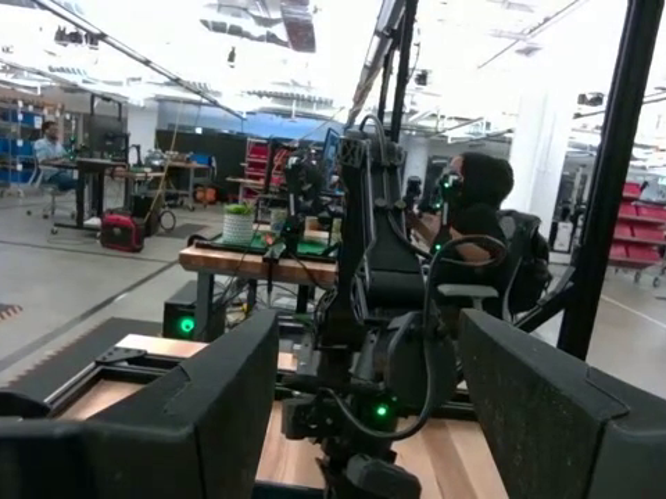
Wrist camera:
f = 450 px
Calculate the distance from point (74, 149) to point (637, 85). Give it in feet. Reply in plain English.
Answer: Taking depth into account, point (74, 149) and point (637, 85) are 20 feet apart.
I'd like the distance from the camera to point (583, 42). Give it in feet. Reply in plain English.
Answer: The photo places point (583, 42) at a depth of 13 feet.
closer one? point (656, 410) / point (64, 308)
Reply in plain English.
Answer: Of the two, point (656, 410) and point (64, 308), the one nearest the camera is point (656, 410).
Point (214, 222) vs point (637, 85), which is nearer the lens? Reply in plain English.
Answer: Comparing point (214, 222) with point (637, 85), the nearer to the camera is point (637, 85).
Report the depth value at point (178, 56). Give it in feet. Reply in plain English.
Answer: From the lens, point (178, 56) is about 18 feet away.
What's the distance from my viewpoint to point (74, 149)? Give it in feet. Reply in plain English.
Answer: Measured from the camera, point (74, 149) is 18 feet away.
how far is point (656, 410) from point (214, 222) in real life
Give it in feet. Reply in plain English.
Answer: Straight-line distance, point (214, 222) to point (656, 410): 20 feet.
